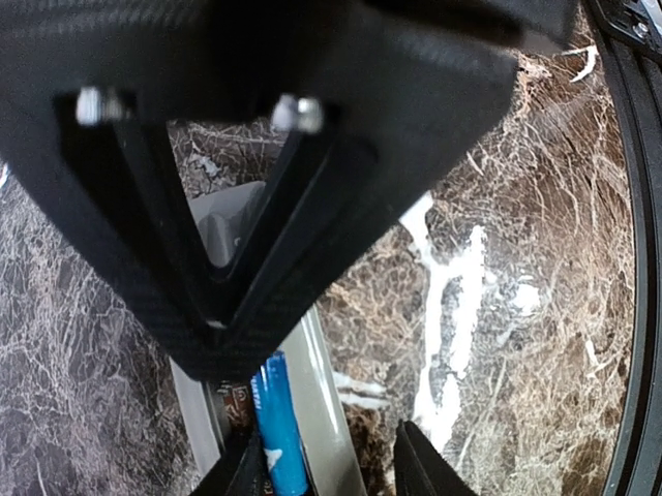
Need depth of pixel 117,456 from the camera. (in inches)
Pixel 117,456 appears at a camera distance of 4.2 inches.

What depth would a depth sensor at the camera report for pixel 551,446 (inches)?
The camera is separated from pixel 551,446 by 4.0 inches.

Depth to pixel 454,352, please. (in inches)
From where the picture was taken, pixel 454,352 is about 4.5 inches away.

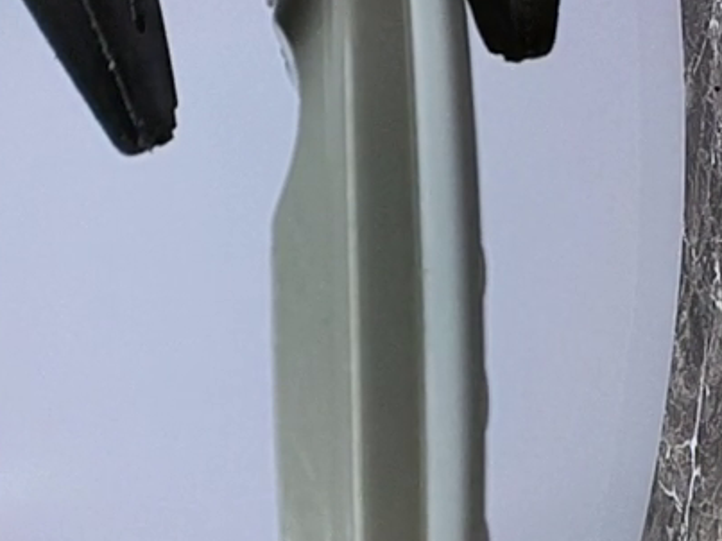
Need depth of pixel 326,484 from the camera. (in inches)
Pixel 326,484 appears at a camera distance of 2.4 inches.

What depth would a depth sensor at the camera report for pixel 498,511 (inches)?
The camera is separated from pixel 498,511 by 26.1 inches.

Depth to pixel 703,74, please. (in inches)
From where the picture was taken, pixel 703,74 is about 18.5 inches away.

